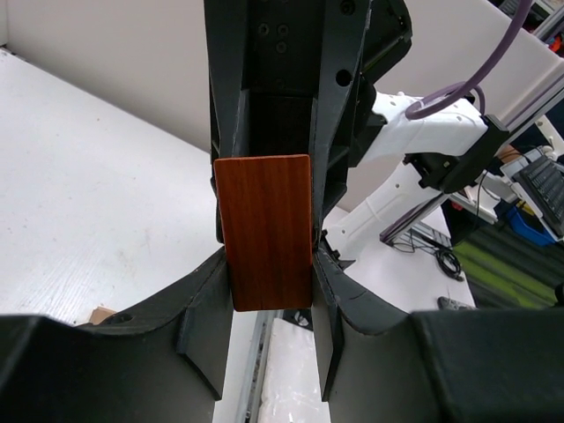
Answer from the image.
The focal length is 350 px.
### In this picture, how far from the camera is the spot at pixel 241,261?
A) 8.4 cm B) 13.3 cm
B)

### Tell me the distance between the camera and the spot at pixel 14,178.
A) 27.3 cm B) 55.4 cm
B)

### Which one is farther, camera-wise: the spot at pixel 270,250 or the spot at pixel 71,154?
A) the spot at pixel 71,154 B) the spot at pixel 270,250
A)

